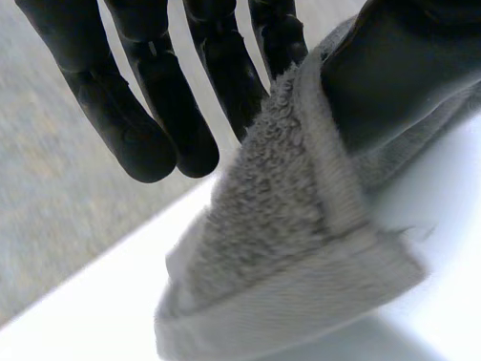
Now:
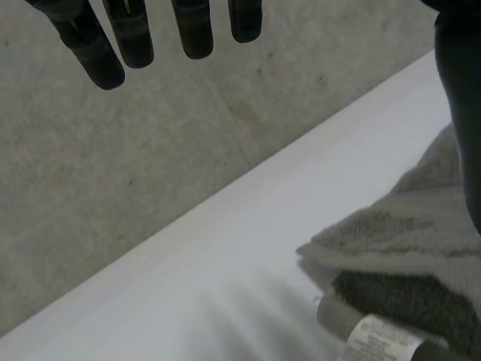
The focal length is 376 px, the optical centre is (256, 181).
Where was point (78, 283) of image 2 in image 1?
[74, 271]
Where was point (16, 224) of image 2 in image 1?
out of view
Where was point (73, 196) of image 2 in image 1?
[62, 170]
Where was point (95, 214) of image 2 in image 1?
[90, 191]
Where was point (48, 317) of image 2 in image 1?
[39, 312]
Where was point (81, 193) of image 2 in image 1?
[71, 166]
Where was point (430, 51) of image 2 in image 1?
out of view
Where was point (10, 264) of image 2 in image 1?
out of view
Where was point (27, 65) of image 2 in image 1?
out of view
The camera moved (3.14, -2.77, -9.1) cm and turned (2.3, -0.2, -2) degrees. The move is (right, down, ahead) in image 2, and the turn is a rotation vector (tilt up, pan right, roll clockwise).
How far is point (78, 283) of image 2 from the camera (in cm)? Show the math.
Match in image 1: (74, 271)
Lens distortion: small
Corrected for the turn = (74, 271) rotated by (-2.3, 0.2, 2) degrees = (70, 280)
Disparity in x = 70 - 78 = -8 px, too small to triangulate
Estimated depth ≈ 62.5 cm
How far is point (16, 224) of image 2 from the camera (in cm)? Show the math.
Match in image 1: out of view, so can't triangulate
Estimated depth ≈ 58.5 cm
